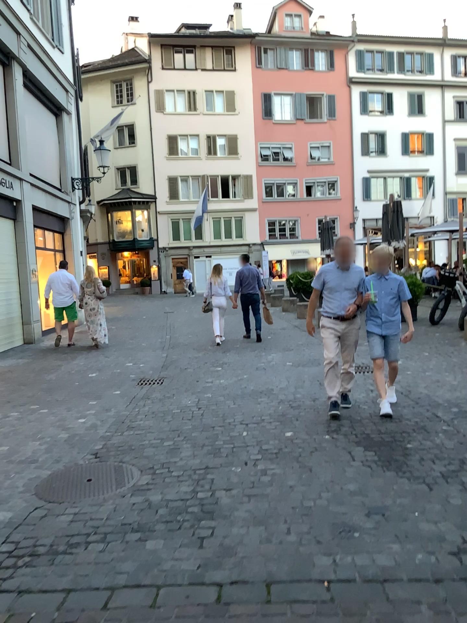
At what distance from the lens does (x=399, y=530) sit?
104 inches

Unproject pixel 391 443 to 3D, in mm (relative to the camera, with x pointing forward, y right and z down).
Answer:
(3982, 1225, 1064)

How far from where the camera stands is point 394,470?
3447 millimetres

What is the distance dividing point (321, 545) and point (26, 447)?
283cm

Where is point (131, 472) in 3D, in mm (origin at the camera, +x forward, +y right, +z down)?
(3697, -722, 1196)

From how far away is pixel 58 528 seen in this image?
293 cm

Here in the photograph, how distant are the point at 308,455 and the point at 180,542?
1.42 meters

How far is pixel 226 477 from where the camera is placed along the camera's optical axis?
137 inches

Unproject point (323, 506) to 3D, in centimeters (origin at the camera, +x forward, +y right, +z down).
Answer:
(295, 52, 115)

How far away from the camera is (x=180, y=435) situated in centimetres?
447

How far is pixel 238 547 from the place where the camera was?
255cm

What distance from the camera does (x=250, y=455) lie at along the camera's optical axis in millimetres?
3863

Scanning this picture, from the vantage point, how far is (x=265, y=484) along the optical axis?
130 inches

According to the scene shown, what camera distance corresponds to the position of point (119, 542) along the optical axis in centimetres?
270
